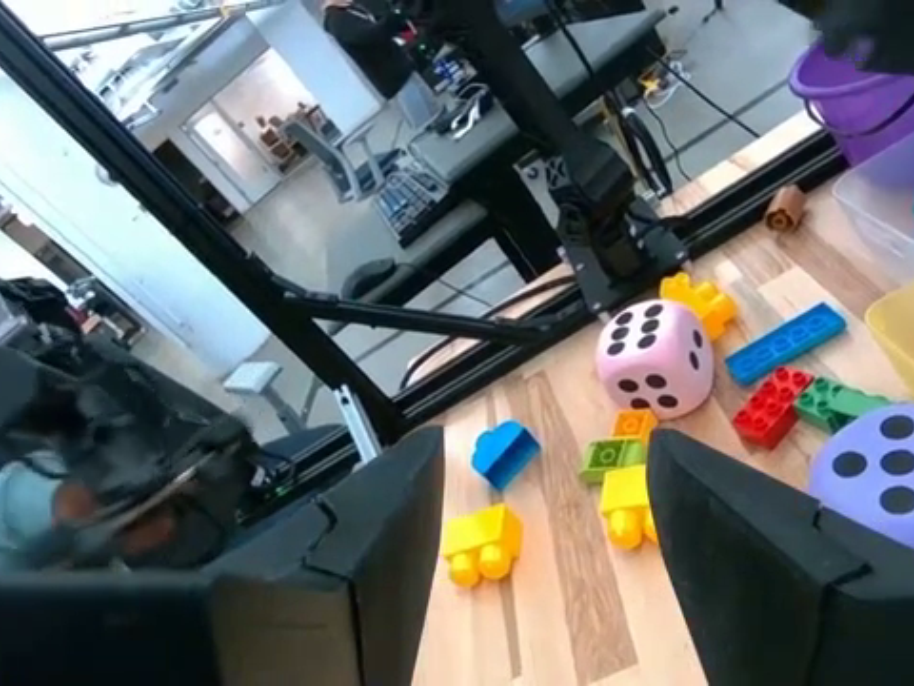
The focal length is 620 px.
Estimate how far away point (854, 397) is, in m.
0.424
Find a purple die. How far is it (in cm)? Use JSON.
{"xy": [911, 473], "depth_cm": 31.5}
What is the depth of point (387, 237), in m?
1.259
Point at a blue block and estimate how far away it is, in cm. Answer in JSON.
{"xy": [817, 324], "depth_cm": 50.6}
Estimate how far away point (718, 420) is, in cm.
51.9
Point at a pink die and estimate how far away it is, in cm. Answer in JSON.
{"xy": [655, 353], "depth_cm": 51.0}
